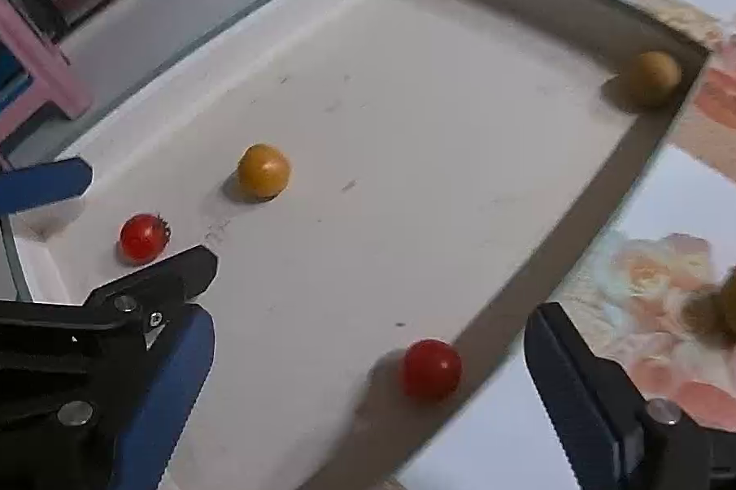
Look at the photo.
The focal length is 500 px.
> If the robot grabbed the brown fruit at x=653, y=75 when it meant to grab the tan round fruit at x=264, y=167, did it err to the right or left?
right
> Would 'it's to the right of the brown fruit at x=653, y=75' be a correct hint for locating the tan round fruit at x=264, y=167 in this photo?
no
